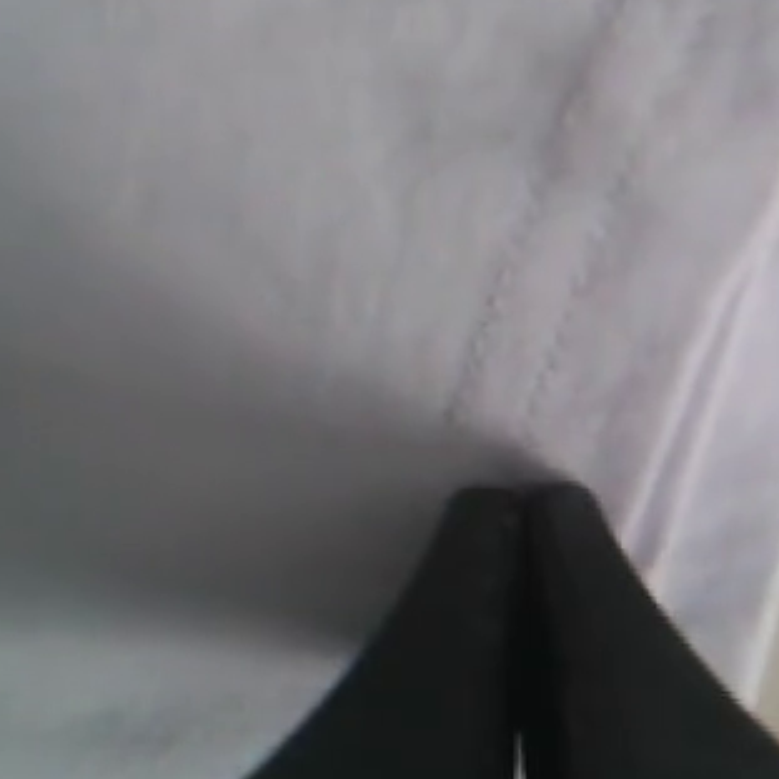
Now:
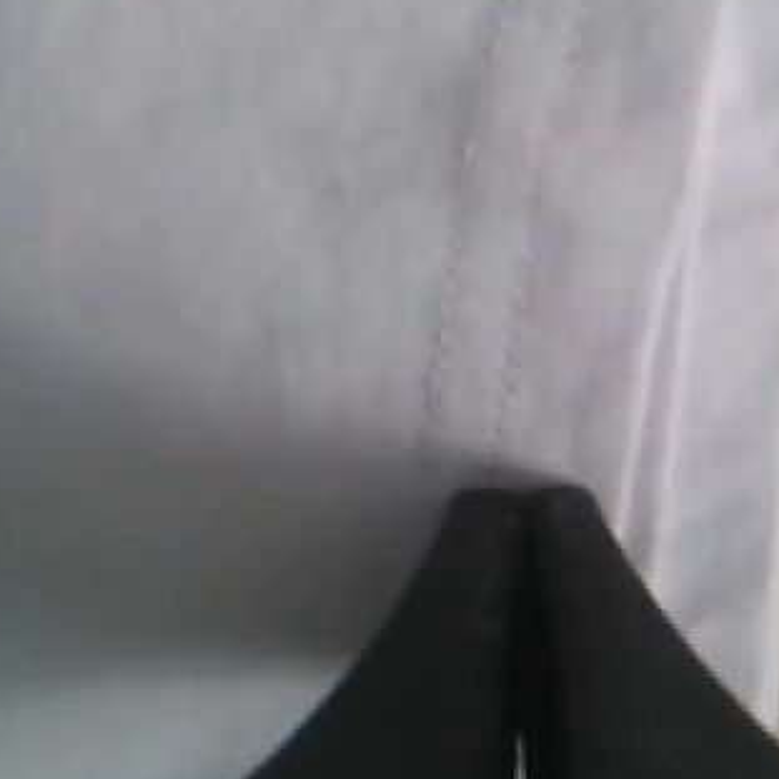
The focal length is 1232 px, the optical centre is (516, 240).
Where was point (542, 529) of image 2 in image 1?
on the gripper
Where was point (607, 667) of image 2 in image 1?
on the gripper
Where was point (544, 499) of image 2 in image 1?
on the gripper
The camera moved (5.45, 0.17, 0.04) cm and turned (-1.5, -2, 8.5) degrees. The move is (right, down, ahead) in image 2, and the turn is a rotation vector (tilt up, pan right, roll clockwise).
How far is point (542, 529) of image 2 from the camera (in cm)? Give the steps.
Same point in image 1: it moves with the camera, so can't triangulate
Estimated depth ≈ 10.6 cm
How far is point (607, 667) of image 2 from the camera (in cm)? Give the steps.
Same point in image 1: it moves with the camera, so can't triangulate
Estimated depth ≈ 8.4 cm
